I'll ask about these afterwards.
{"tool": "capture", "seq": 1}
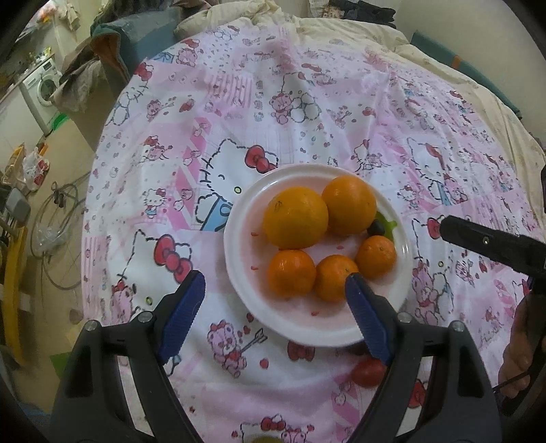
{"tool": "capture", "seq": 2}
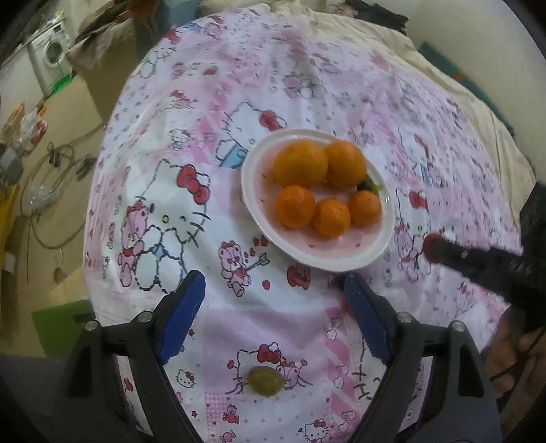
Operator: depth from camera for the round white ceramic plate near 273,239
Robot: 0.192 m.
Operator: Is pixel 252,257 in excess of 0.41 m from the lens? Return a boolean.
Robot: False
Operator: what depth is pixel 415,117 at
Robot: 0.370 m.
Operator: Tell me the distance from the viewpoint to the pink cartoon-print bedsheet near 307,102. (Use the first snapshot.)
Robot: 0.297 m.
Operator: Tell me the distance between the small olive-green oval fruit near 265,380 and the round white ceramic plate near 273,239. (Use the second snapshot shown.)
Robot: 0.128 m.
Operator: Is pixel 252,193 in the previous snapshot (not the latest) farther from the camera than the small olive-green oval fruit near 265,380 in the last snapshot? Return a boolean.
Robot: True
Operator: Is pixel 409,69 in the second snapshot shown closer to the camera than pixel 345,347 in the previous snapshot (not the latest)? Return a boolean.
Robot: False
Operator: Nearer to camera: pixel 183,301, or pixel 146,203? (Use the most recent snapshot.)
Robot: Pixel 183,301.
